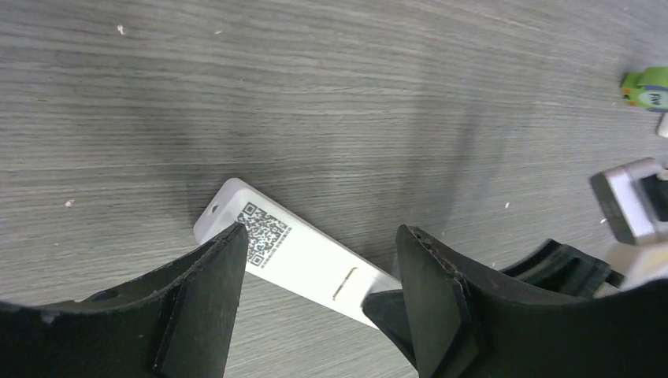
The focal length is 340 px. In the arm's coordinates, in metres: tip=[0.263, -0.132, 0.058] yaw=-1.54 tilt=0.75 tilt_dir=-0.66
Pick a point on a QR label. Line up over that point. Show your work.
QR label: pixel (268, 230)
Going straight down, the gripper lands at: (284, 199)
Error right in the image ≈ -0.017 m
Error up in the image ≈ -0.005 m
Image right, in the arm's axes = (cos(yaw), sin(yaw)) = (cos(-1.54), sin(-1.54)) = (0.031, -1.000)
Image up, in the arm's axes = (-sin(yaw), cos(yaw)) = (1.000, 0.031)
Move = error right × image right + error up × image up = -0.017 × (0.031, -1.000) + (-0.005) × (1.000, 0.031) = (-0.006, 0.017) m
Target = tip + move = (0.263, -0.132) + (-0.006, 0.017) = (0.257, -0.115) m
Distance to move = √((-0.006)² + 0.017²) = 0.018 m
Lined up before the move (within 0.02 m)? 0.018 < 0.02, so yes
